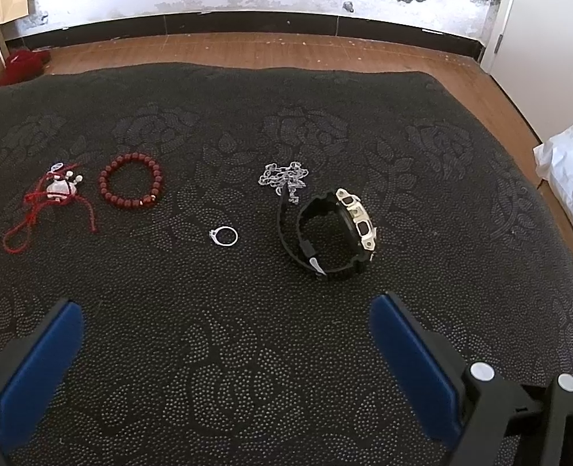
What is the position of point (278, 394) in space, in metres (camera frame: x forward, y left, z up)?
(0.213, 0.002, -0.105)

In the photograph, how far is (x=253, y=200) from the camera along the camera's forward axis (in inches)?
11.77

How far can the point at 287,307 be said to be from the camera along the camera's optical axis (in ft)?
0.815

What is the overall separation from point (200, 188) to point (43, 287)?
16.1cm

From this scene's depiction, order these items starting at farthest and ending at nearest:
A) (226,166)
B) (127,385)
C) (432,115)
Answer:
(432,115) → (226,166) → (127,385)

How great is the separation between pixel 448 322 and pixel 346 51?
140.4cm

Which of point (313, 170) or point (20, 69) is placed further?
point (20, 69)

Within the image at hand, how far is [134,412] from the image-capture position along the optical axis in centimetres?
19.2

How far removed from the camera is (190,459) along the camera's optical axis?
0.591 feet

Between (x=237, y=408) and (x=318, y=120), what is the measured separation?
0.964 ft

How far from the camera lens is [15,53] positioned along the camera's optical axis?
1073 millimetres

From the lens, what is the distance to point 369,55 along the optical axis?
1368 mm

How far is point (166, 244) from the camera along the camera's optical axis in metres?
0.267

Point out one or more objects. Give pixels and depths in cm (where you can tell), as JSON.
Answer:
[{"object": "red bead bracelet", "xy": [131, 180]}, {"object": "pale pendant", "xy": [53, 199], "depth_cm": 27.4}, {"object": "silver chain", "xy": [284, 174]}, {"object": "silver ring", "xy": [224, 236]}]

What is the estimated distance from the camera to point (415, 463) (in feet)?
0.619

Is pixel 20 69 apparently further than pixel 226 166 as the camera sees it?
Yes

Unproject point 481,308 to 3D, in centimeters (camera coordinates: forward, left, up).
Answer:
(25.9, -16.6, -6.6)

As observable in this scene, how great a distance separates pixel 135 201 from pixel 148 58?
1.253m
